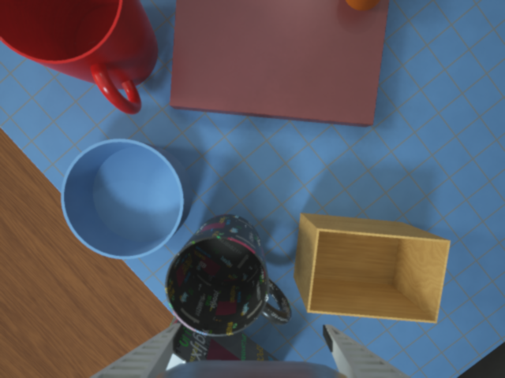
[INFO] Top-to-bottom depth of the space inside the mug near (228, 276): 8.5 cm
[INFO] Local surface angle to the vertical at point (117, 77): 6°
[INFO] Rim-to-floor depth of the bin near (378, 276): 6.4 cm
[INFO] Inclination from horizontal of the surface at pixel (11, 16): 88°
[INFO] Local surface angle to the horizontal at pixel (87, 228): 89°
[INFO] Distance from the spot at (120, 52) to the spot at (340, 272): 26.8 cm
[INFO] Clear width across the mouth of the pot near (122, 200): 9.5 cm
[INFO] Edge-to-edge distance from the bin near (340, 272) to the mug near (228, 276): 1.1 cm
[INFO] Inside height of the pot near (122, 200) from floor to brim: 4.0 cm
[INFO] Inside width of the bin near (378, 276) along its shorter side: 6.3 cm
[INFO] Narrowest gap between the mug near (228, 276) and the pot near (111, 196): 1.4 cm
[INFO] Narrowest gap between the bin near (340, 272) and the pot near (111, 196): 10.6 cm
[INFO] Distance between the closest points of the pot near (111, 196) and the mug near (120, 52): 2.0 cm
